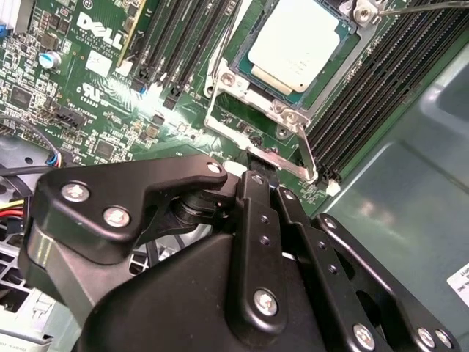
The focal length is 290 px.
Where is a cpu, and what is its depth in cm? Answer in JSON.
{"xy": [297, 44], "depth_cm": 16.5}
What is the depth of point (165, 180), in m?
0.10
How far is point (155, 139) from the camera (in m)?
0.20
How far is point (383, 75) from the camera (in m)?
0.18
